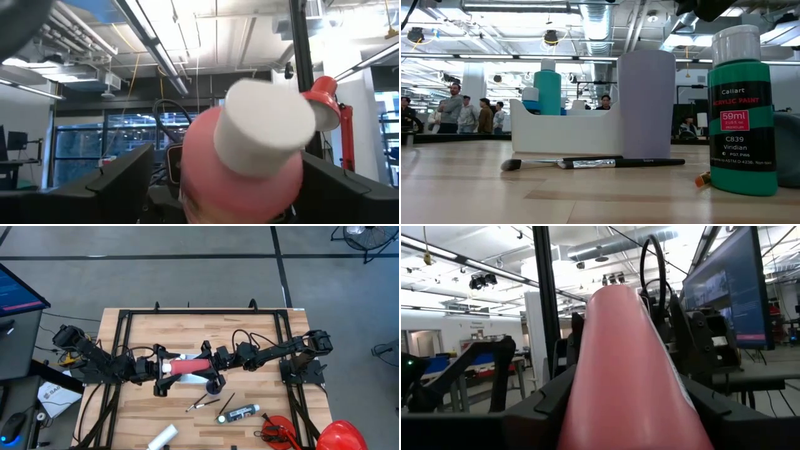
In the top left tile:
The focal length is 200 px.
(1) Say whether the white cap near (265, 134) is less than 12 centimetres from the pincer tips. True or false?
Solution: true
